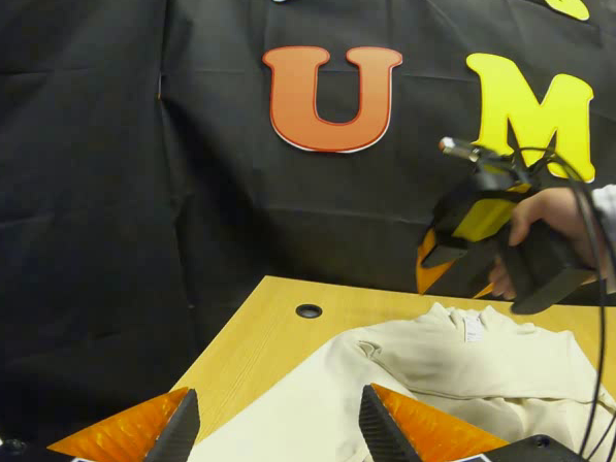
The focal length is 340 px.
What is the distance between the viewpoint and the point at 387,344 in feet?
1.677

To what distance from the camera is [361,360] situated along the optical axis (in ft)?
1.410

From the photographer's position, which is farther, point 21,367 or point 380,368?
point 21,367

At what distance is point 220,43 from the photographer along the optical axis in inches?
26.63

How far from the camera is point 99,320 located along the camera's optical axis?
66.2 centimetres

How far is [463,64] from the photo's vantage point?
23.02 inches

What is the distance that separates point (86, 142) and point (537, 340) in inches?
41.49

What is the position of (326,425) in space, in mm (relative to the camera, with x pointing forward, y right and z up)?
(325, 26, -257)

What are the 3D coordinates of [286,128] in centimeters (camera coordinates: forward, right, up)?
(72.1, -4.6, 26.7)

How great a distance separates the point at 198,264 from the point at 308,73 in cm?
61.9

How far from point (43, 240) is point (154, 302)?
0.349 m

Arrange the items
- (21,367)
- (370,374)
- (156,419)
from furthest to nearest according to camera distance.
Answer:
(21,367) > (370,374) > (156,419)

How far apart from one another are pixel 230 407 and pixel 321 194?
53.1 centimetres

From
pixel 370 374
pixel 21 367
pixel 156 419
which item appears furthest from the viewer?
pixel 21 367

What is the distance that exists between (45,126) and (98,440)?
0.724 metres

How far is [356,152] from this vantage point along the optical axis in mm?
699

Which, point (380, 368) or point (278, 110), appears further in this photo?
point (278, 110)

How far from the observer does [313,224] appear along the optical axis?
0.753 metres

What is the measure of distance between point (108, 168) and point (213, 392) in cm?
58.7

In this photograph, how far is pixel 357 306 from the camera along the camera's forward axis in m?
0.668

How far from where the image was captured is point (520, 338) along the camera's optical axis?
522 mm

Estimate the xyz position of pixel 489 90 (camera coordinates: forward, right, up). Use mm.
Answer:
(578, 396, 353)

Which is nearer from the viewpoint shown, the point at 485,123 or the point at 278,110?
the point at 485,123
